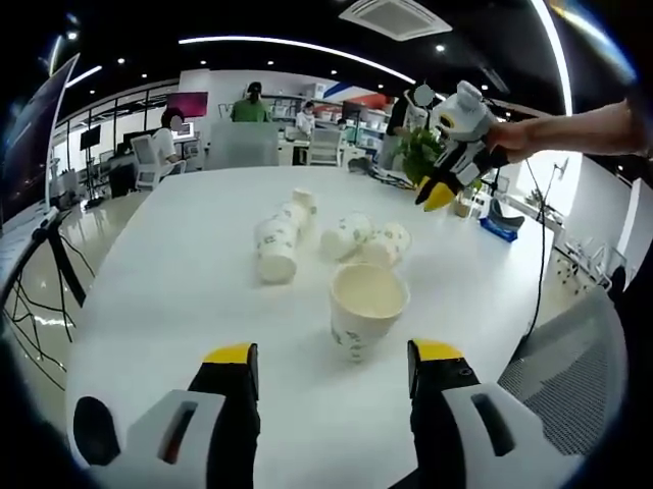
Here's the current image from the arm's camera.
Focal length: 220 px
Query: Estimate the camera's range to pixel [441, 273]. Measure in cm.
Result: about 37.7 cm
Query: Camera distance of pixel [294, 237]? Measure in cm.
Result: about 32.9 cm
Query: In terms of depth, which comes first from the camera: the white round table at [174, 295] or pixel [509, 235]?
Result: the white round table at [174, 295]
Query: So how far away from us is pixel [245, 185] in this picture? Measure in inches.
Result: about 28.2 in
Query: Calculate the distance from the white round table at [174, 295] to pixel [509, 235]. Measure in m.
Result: about 0.939 m
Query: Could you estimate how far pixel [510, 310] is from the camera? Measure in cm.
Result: about 28.8 cm
